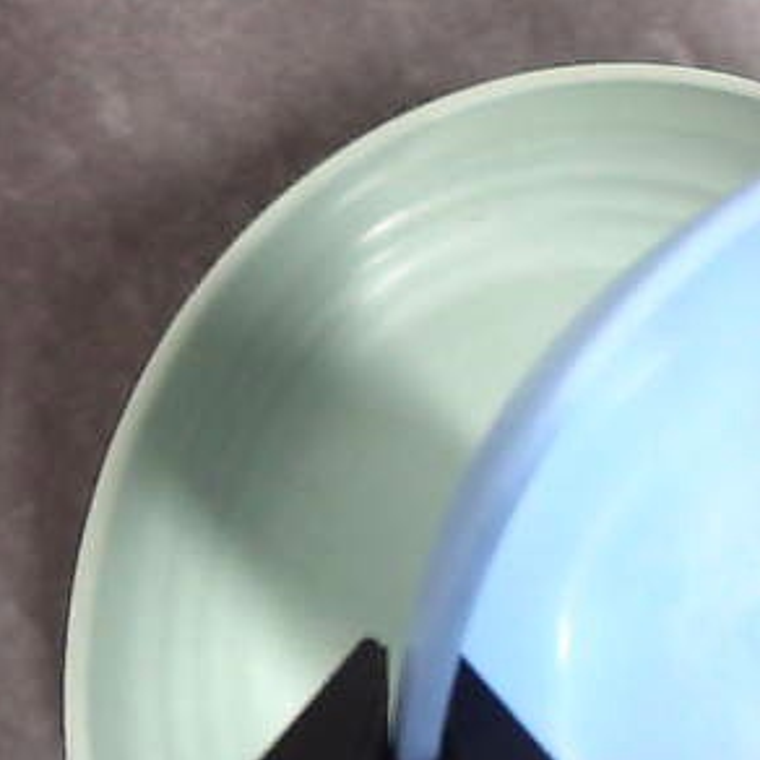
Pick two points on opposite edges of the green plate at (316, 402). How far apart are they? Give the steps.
Actual size ~ 14.1 cm
Edge pixels: (65, 736), (638, 66)
Size in the image = sqrt((638 - 65)**2 + (736 - 66)**2) = 882 px
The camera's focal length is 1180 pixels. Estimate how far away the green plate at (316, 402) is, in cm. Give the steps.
Distance = focal length * actual size / size in the image = 1180 * 14.1 / 882 = 18.9 cm
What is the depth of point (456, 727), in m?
0.10
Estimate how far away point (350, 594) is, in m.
0.20
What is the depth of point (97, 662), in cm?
17.0
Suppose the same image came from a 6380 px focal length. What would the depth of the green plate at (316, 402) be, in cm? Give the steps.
Distance = focal length * actual size / size in the image = 6380 * 14.1 / 882 = 102.0 cm
